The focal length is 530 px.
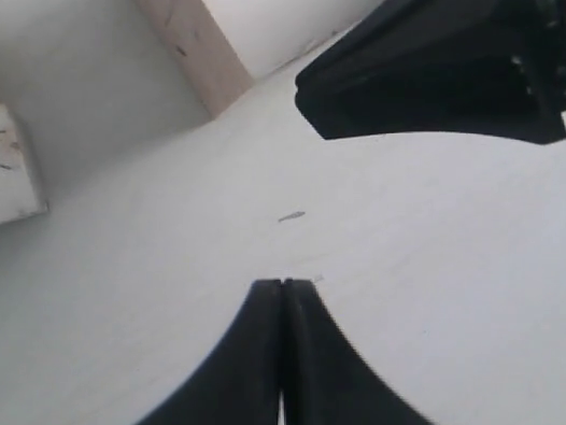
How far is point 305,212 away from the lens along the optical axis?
25.3 cm

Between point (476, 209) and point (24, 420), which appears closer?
point (24, 420)

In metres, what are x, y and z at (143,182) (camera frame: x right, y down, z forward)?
(-0.061, -0.013, 0.231)

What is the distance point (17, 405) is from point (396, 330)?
170mm

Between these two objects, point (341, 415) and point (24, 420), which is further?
point (24, 420)

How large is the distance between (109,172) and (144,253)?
0.038 m

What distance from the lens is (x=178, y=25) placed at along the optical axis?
19.5cm

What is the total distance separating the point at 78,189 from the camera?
224 millimetres

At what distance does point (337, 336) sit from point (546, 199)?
0.244 meters

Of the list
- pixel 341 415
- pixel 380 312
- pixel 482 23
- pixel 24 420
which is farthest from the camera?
pixel 380 312

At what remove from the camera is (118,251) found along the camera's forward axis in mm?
229

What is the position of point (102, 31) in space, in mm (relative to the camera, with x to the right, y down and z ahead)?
(-78, -78, 226)

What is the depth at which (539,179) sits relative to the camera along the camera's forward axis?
0.293 m

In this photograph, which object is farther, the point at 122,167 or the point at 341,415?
the point at 122,167

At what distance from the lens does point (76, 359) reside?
8.86 inches

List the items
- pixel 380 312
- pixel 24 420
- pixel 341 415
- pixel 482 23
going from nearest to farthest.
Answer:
pixel 341 415
pixel 482 23
pixel 24 420
pixel 380 312

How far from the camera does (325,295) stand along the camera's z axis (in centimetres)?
25.7

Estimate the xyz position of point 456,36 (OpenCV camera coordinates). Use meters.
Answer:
(0.040, -0.040, 0.120)

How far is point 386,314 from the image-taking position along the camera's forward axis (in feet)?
0.874

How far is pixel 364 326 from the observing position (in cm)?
26.3

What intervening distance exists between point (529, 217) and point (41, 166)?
0.246 metres

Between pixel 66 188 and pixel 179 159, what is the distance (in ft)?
0.158

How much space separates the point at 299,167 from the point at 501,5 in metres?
0.147
